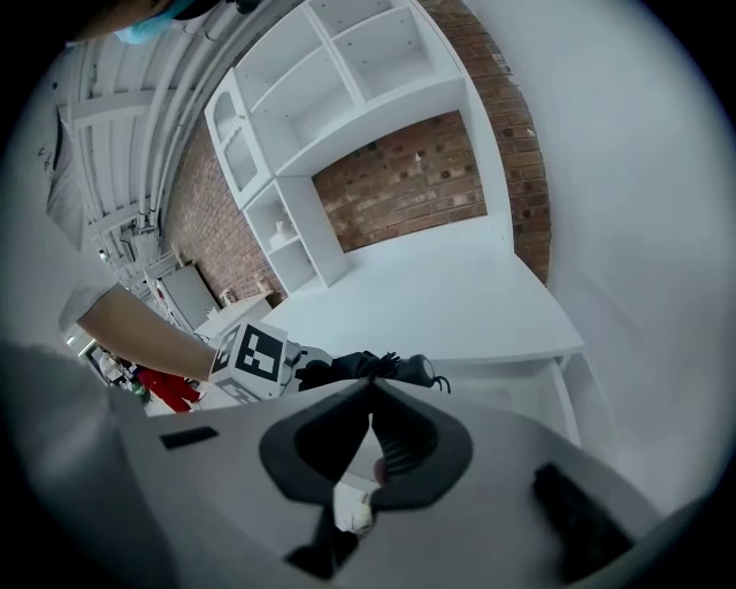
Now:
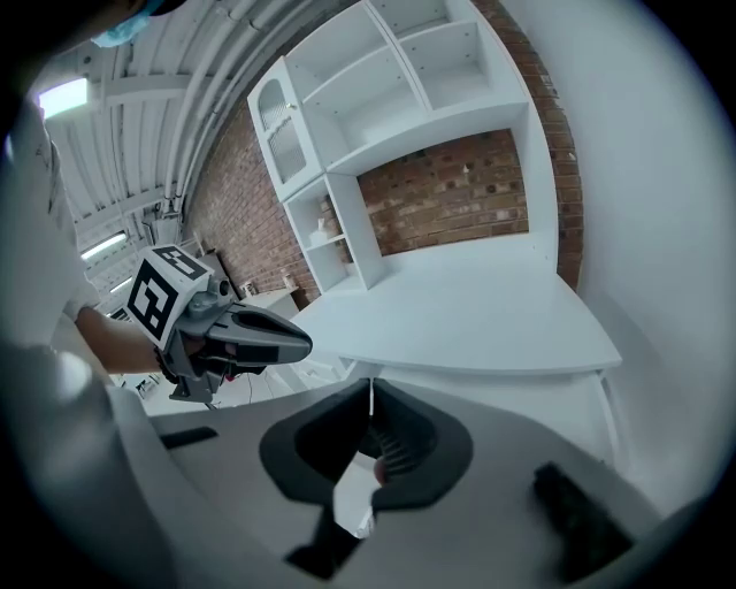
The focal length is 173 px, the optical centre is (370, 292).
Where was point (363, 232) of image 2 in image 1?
[321, 231]
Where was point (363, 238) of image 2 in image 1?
[322, 237]
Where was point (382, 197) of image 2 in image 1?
[339, 194]
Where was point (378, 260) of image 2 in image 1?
[341, 257]
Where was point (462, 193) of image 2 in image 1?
[417, 182]
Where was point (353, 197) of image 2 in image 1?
[308, 197]
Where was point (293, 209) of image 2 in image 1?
[252, 216]
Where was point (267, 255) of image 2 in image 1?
[241, 262]
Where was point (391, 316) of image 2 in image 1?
[341, 312]
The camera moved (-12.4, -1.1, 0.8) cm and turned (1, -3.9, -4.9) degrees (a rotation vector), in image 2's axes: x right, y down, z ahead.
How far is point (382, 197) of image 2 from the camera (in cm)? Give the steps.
In image 1: (339, 194)
Lens distortion: too large to triangulate
Depth: about 84.8 cm
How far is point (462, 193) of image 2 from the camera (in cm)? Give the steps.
In image 1: (417, 182)
Lens distortion: too large to triangulate
Depth: about 68.0 cm
